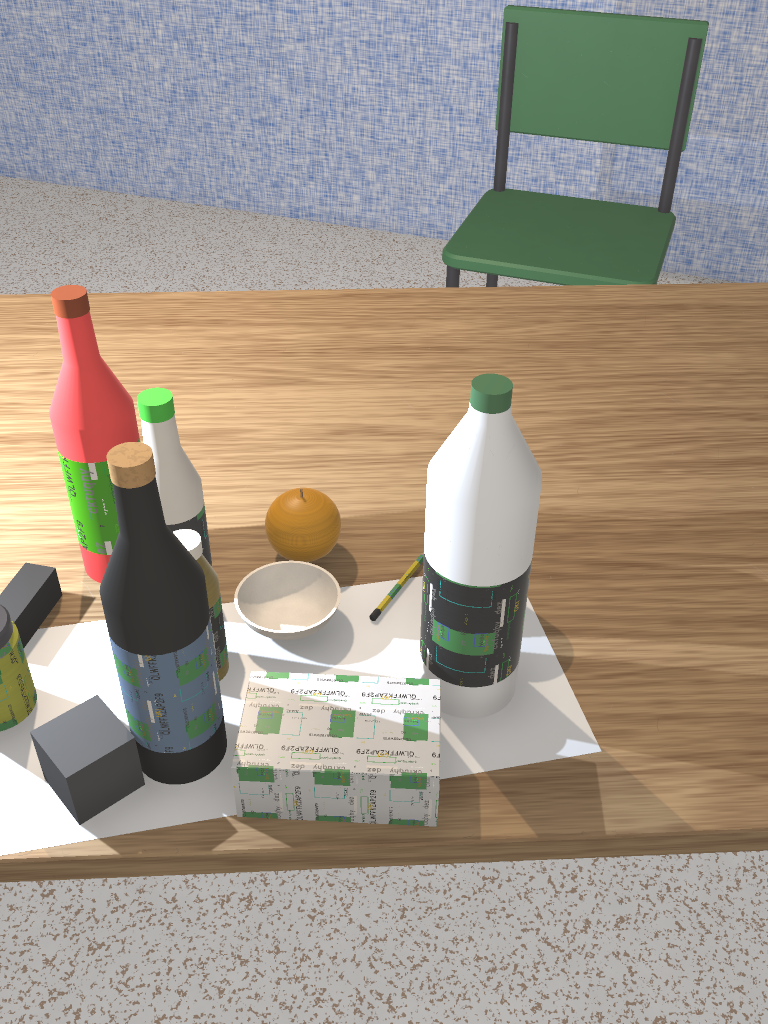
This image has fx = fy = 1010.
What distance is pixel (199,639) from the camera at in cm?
74.9 centimetres

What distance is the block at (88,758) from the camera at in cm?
77.2 centimetres

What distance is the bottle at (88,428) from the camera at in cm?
90.2 centimetres

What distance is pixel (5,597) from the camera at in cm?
94.7 centimetres

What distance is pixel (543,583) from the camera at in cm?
102.3 centimetres

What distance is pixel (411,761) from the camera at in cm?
76.7 centimetres

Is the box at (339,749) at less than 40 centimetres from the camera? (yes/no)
no

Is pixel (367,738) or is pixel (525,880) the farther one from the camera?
pixel (525,880)

